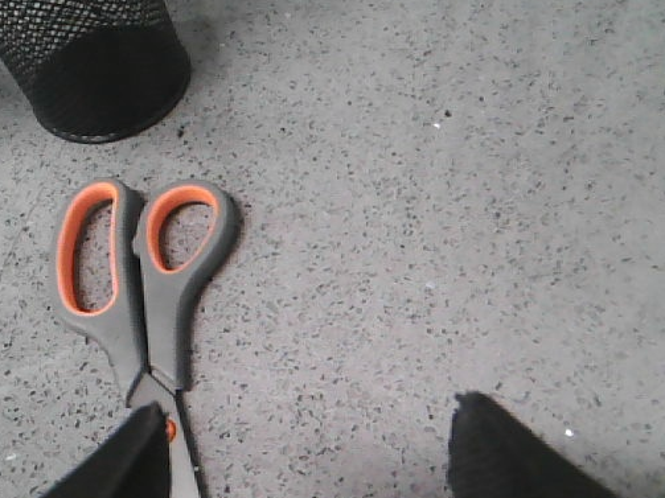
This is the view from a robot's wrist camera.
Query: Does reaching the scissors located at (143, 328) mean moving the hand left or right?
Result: left
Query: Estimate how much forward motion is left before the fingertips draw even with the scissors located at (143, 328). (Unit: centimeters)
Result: 13.0
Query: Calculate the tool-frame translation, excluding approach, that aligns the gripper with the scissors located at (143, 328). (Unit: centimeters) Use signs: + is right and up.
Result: (-6.5, -3.8)
